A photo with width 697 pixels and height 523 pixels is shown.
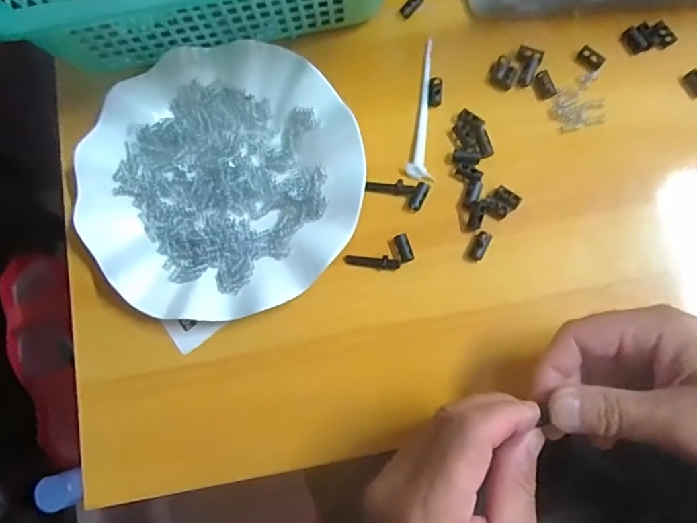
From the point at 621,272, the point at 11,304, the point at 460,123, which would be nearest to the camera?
the point at 621,272

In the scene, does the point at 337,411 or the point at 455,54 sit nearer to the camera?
the point at 337,411

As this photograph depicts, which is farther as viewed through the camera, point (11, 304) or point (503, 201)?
point (11, 304)

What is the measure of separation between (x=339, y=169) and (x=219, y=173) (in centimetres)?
8.0

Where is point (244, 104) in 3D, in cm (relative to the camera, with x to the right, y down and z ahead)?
(-7.1, -10.8, 37.5)

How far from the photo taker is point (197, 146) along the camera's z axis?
1.230ft

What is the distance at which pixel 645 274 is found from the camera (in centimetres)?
32.8

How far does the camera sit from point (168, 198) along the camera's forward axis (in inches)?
14.51

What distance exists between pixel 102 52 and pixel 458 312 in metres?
0.287

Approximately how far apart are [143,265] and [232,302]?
0.064m

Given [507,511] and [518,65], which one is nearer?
[507,511]

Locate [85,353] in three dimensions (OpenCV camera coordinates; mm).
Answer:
(-169, 60, 356)

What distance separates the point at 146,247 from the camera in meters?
0.358

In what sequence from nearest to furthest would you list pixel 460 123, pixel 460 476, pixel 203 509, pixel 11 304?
pixel 460 476, pixel 460 123, pixel 11 304, pixel 203 509

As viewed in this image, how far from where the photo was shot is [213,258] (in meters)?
0.353

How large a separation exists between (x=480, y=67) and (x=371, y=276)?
0.167m

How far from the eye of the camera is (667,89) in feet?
1.197

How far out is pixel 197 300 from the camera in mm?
342

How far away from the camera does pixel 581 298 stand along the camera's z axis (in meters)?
0.328

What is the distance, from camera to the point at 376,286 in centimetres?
35.4

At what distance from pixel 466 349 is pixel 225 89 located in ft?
0.779

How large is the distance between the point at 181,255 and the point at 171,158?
6.9 cm

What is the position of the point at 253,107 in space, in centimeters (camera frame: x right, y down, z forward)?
(-6.5, -10.6, 37.4)
